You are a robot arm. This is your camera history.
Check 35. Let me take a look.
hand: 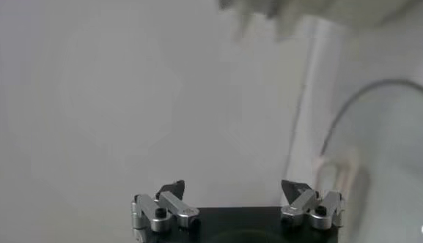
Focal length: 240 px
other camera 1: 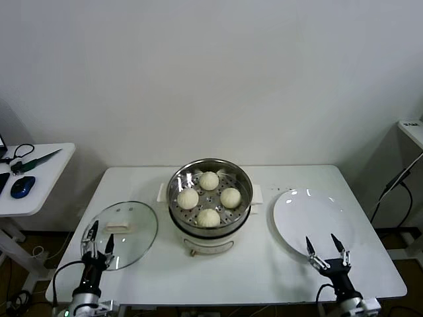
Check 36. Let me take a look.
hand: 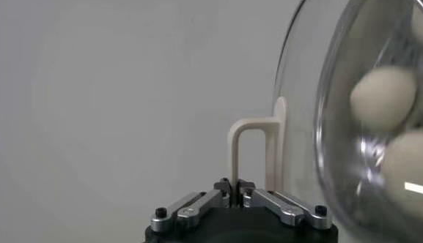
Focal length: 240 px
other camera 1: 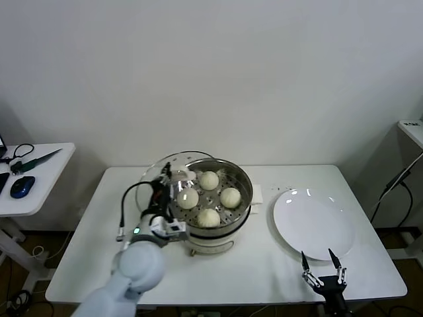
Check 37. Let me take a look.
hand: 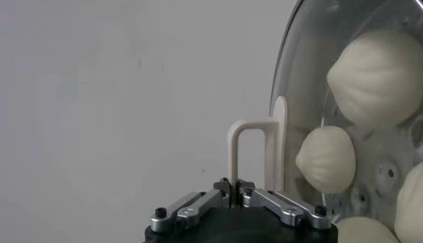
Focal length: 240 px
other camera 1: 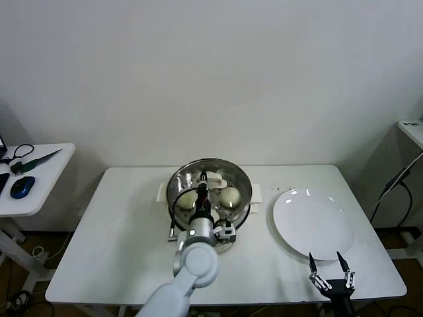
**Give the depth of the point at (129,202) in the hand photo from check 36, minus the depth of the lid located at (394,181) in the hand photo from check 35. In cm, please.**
28.9 centimeters

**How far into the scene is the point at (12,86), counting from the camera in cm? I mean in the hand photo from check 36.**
51.8 centimeters

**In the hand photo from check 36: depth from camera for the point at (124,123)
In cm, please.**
52.5 centimeters

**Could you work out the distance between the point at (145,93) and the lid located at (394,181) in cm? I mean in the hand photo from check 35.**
56.3 centimeters

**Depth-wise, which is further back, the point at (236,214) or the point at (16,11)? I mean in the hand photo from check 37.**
the point at (16,11)

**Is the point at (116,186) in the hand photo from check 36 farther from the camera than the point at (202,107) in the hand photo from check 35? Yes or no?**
no

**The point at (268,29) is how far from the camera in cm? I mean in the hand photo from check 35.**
60.9 centimeters

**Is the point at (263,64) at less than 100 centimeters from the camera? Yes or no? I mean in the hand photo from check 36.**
yes

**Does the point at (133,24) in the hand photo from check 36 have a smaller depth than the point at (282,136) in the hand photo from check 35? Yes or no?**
yes

